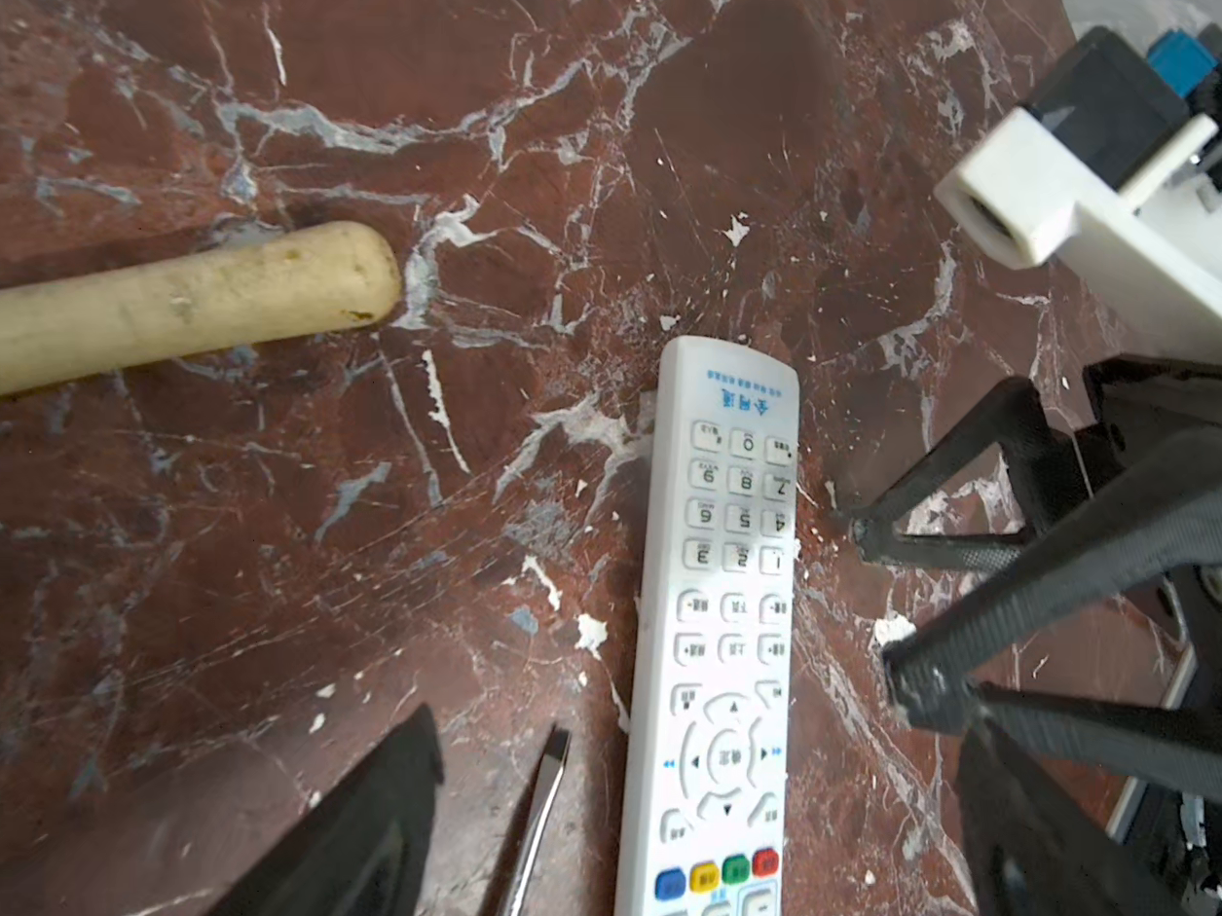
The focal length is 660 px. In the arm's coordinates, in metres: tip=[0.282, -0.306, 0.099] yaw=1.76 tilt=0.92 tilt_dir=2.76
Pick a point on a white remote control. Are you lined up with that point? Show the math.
White remote control: pixel (714, 662)
Where the gripper would land if lowered vertically: (474, 685)
Gap right in the picture ~ 0.061 m
Gap up in the picture ~ 0.003 m
Picture right, in the arm's axes = (cos(yaw), sin(yaw)) = (cos(1.76), sin(1.76)) = (-0.188, 0.982)
Picture up, in the arm's axes = (-sin(yaw), cos(yaw)) = (-0.982, -0.188)
Move = gap right * picture right + gap up * picture up = 0.061 * (-0.188, 0.982) + 0.003 * (-0.982, -0.188) = (-0.014, 0.059) m
New position = tip + move = (0.282, -0.306) + (-0.014, 0.059) = (0.268, -0.247) m
Length of the move = sqrt((-0.014)**2 + 0.059**2) = 0.061 m
Lined up (within 0.02 m)? 0.061 >= 0.02, so no
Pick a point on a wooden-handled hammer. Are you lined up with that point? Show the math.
Wooden-handled hammer: pixel (97, 319)
Where the gripper would land if lowered vertically: (474, 685)
Gap right in the picture ~ -0.082 m
Gap up in the picture ~ 0.069 m
Picture right, in the arm's axes = (cos(yaw), sin(yaw)) = (cos(1.76), sin(1.76)) = (-0.188, 0.982)
Picture up, in the arm's axes = (-sin(yaw), cos(yaw)) = (-0.982, -0.188)
Move = gap right * picture right + gap up * picture up = -0.082 * (-0.188, 0.982) + 0.069 * (-0.982, -0.188) = (-0.052, -0.093) m
New position = tip + move = (0.282, -0.306) + (-0.052, -0.093) = (0.230, -0.399) m
Length of the move = sqrt((-0.052)**2 + (-0.093)**2) = 0.107 m
Lined up (within 0.02 m)? 0.107 >= 0.02, so no
